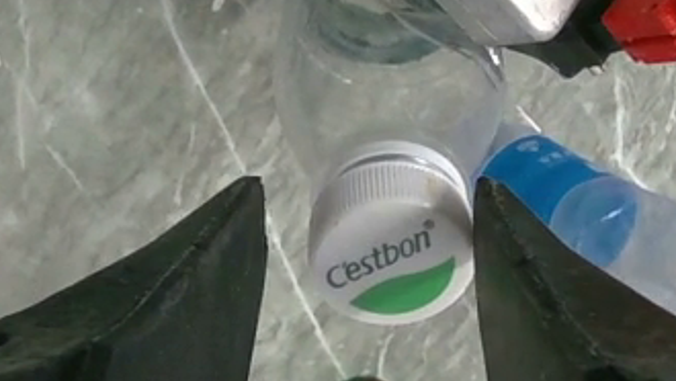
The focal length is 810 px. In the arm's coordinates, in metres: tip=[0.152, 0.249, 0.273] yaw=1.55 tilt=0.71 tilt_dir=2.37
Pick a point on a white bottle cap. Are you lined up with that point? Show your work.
White bottle cap: pixel (390, 216)
Spot straight below the gripper: (365, 197)
Error right in the picture: about 0.003 m
Error up in the picture: about -0.003 m
Picture right, in the arm's axes = (cos(yaw), sin(yaw)) = (cos(1.55), sin(1.55)) = (0.021, 1.000)
Picture up, in the arm's axes = (-sin(yaw), cos(yaw)) = (-1.000, 0.021)
Move = error right * picture right + error up * picture up = 0.003 * (0.021, 1.000) + (-0.003) * (-1.000, 0.021) = (0.003, 0.003) m
New position = tip + move = (0.152, 0.249) + (0.003, 0.003) = (0.155, 0.252) m
Distance to move = sqrt(0.003^2 + 0.003^2) = 0.004 m
Lined up (within 0.02 m)? 0.004 < 0.02, so yes
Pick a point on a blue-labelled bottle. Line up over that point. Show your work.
Blue-labelled bottle: pixel (631, 230)
Spot straight below the gripper: (365, 197)
Error right in the picture: about 0.207 m
Error up in the picture: about -0.133 m
Picture right, in the arm's axes = (cos(yaw), sin(yaw)) = (cos(1.55), sin(1.55)) = (0.021, 1.000)
Picture up, in the arm's axes = (-sin(yaw), cos(yaw)) = (-1.000, 0.021)
Move = error right * picture right + error up * picture up = 0.207 * (0.021, 1.000) + (-0.133) * (-1.000, 0.021) = (0.137, 0.204) m
New position = tip + move = (0.152, 0.249) + (0.137, 0.204) = (0.289, 0.453) m
Distance to move = sqrt(0.137^2 + 0.204^2) = 0.246 m
Lined up already (within 0.02 m)? 0.246 >= 0.02, so no
